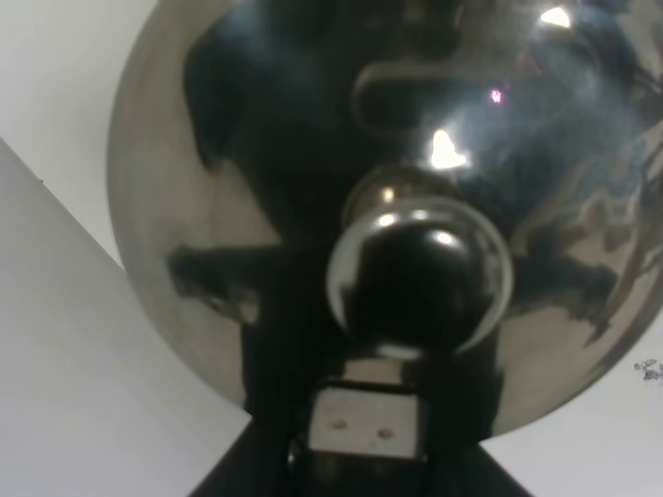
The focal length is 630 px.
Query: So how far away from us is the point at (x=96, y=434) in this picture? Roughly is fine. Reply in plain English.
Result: Roughly 381 millimeters.
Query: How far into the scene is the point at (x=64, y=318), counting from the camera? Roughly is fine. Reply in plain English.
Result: Depth: 387 millimeters.
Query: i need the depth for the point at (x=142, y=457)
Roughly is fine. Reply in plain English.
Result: Somewhere near 396 millimeters.
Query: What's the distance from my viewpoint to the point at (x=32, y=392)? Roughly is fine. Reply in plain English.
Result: It's 365 millimeters away.
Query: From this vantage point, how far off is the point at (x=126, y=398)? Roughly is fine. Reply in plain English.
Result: Approximately 400 millimeters.
